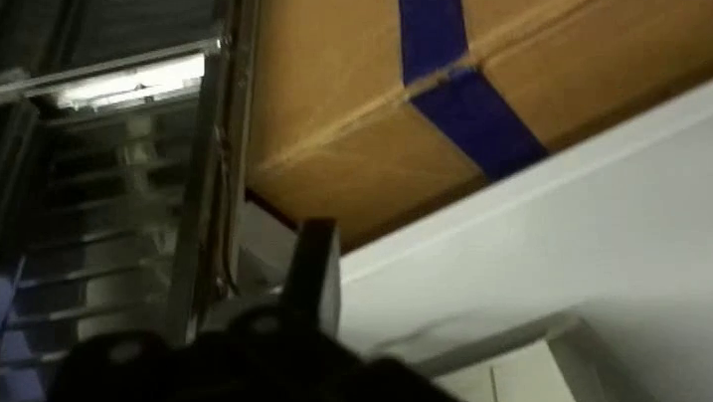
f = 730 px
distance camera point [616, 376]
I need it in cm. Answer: Close to 51.0 cm.
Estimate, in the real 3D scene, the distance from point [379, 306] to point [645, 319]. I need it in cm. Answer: Looks like 17.6 cm.
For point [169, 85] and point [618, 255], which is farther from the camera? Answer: Farther: point [169, 85]
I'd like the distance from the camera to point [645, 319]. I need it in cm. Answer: 46.6 cm, roughly.
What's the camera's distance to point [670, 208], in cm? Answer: Its depth is about 39.0 cm.
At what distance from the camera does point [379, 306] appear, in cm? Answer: 46.2 cm.
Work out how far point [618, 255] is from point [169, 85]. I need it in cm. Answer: Approximately 35.3 cm.
